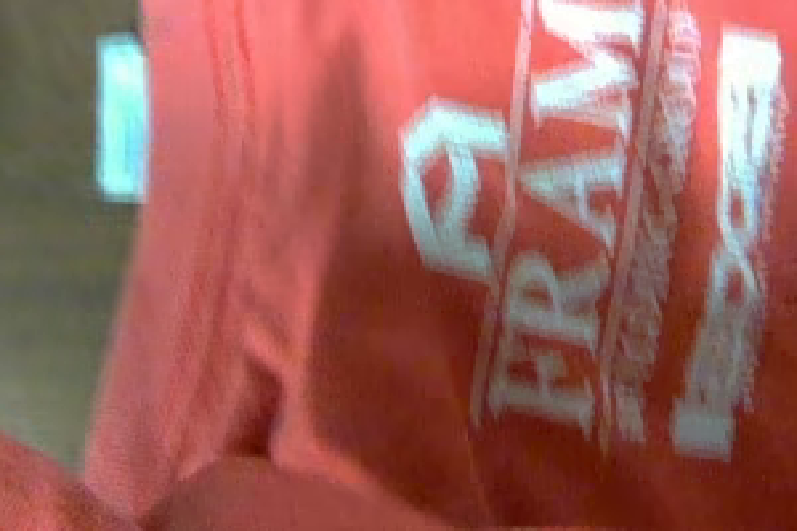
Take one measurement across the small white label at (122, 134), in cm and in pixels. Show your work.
True size ≈ 3.8 cm
Endpoints: (122, 35), (122, 200)
Size in the image = 200 − 35 = 165 px
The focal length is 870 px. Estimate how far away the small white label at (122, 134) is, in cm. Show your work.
Distance from the camera = focal length × true size / size in the image = 870 × 3.8 / 165 = 20.0 cm
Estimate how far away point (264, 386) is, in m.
0.196
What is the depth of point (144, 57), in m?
0.198
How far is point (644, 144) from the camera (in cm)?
20.3
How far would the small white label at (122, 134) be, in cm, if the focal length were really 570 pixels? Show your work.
Distance from the camera = focal length × true size / size in the image = 570 × 3.8 / 165 = 13.1 cm
